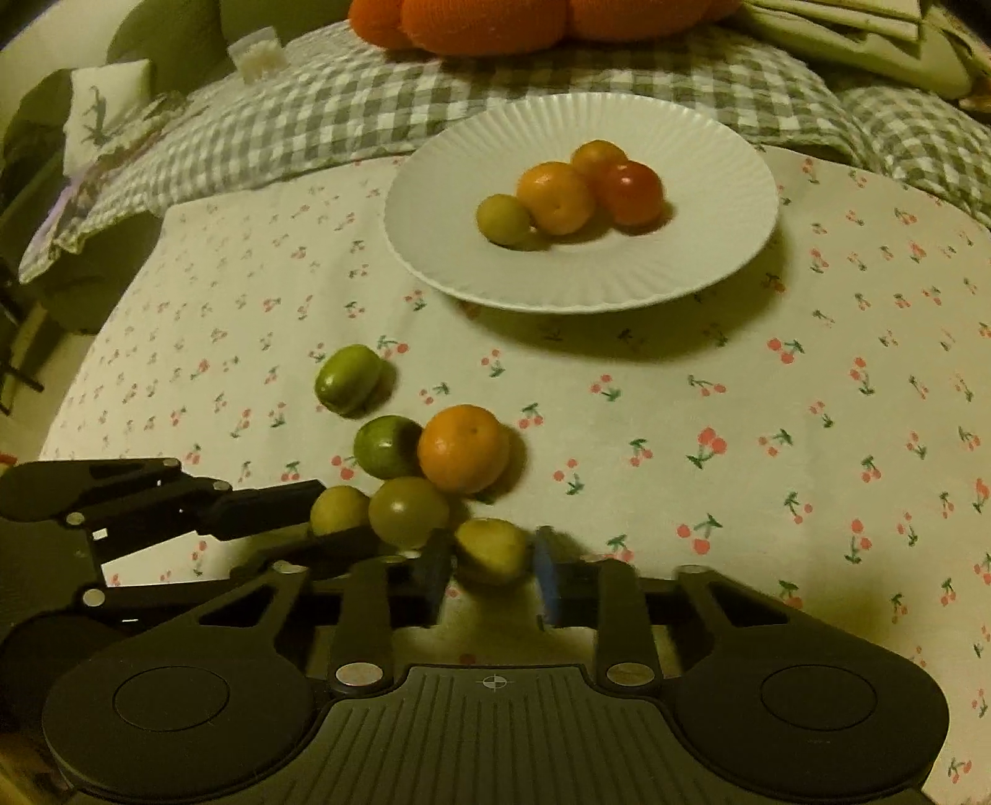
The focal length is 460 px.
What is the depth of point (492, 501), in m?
0.183
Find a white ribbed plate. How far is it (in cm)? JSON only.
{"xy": [720, 188], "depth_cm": 20.5}
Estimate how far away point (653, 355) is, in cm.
19.7
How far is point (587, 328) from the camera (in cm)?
21.0
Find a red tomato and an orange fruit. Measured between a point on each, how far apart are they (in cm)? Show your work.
Red tomato: pixel (627, 188), depth ~ 20.4 cm
Orange fruit: pixel (462, 451), depth ~ 16.8 cm
Gap across the image ~ 15.1 cm
Depth gap = 20.4 - 16.8 = 3.6 cm
Distance = sqrt(gap across the image**2 + depth gap**2) = sqrt(15.1**2 + 3.6**2) = 15.5 cm
